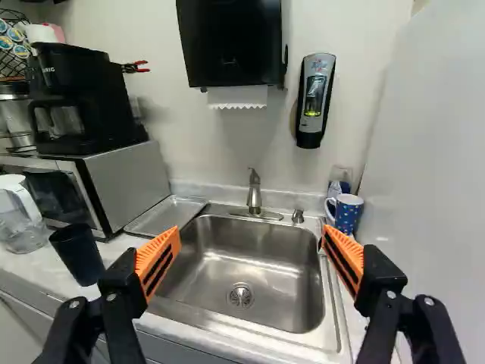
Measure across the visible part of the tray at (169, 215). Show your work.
True span ≈ 33.5 cm
Endpoints: (140, 235), (197, 197)
Apparent span = sqrt((197 - 140)^2 + (235 - 197)^2) = 69 px
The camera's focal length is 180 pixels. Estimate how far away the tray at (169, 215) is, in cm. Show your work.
Depth = focal length * true span / apparent span = 180 * 33.5 / 69 = 87.4 cm
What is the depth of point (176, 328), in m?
0.41
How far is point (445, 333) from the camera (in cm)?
8.2
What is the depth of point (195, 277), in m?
0.77
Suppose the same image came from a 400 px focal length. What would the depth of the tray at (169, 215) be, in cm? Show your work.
Depth = focal length * true span / apparent span = 400 * 33.5 / 69 = 194.2 cm
